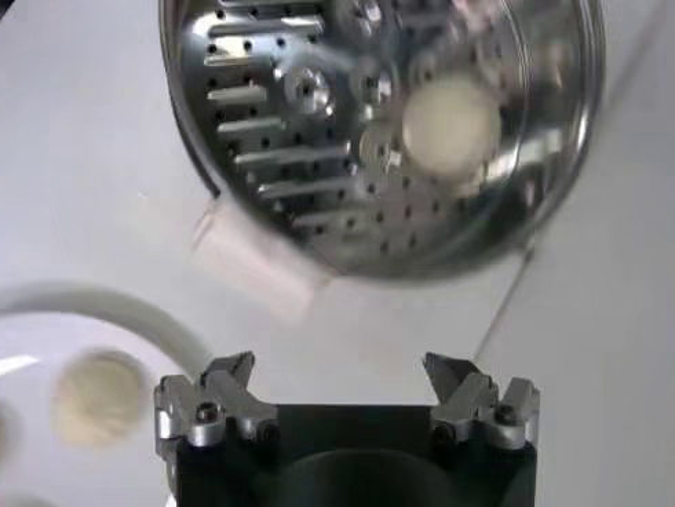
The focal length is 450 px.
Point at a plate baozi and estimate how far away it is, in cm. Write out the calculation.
Location: (99, 397)
Edges: (99, 353), (99, 445)
Size in pixels = 445 - 353 = 92 px
Real size ≈ 9.1 cm
Depth = focal length × real size / size in pixels = 450 × 9.1 / 92 = 44.5 cm
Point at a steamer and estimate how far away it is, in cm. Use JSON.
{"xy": [288, 126], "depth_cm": 33.0}
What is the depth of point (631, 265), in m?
0.591
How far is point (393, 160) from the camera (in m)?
0.349
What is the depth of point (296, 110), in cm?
33.1
